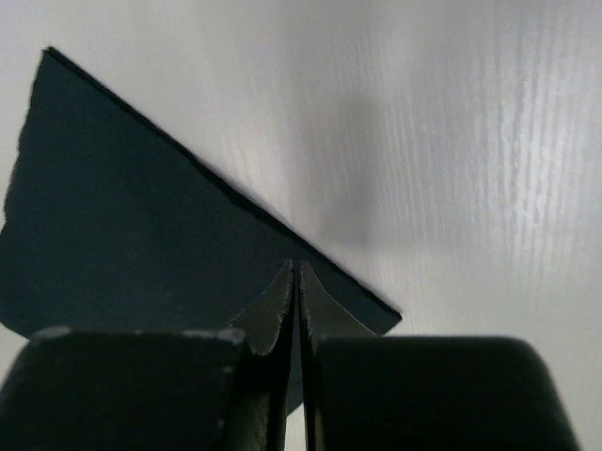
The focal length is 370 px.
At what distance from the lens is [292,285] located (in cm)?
11.6

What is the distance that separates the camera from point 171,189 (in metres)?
0.181

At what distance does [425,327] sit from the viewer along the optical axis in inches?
6.88

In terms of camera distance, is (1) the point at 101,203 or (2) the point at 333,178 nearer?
(2) the point at 333,178

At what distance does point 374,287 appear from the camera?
173 mm

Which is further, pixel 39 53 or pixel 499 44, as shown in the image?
pixel 39 53

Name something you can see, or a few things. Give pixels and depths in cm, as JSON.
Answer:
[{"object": "napkin", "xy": [123, 216], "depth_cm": 19.7}]

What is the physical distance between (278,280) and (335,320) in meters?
0.038

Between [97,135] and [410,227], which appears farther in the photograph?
[97,135]

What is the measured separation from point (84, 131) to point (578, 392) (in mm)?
266

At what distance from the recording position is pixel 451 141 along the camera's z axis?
13.8 centimetres

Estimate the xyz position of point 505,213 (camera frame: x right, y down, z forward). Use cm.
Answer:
(8.0, -0.4, 14.4)

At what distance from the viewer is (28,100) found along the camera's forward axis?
183mm

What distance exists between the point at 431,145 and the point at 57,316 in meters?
0.261

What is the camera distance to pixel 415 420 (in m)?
0.030

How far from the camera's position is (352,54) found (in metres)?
0.135

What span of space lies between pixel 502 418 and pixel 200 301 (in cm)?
19.4

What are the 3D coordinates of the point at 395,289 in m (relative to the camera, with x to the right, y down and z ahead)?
(0.043, 0.030, 0.171)
